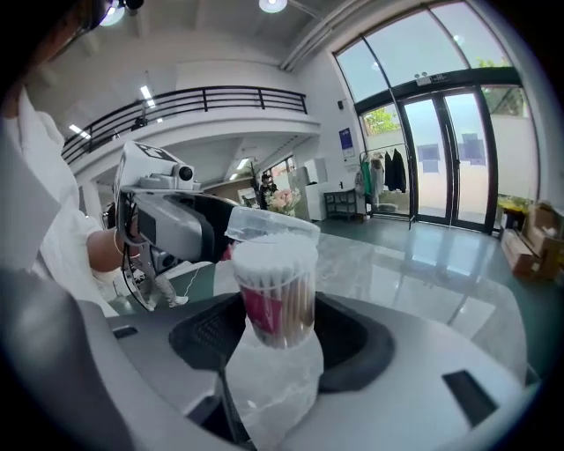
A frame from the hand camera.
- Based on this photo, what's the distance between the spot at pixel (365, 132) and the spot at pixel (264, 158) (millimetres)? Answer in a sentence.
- The distance separating the spot at pixel (365, 132) and the spot at pixel (264, 158) is roughly 4006 millimetres.
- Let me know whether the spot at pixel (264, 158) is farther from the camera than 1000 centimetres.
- no
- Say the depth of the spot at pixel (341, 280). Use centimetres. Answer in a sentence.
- Measured from the camera, the spot at pixel (341, 280) is 39.1 centimetres away.
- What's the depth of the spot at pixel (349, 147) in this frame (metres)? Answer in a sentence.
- The spot at pixel (349, 147) appears at a camera distance of 2.492 metres.
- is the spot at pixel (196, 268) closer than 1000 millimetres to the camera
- no
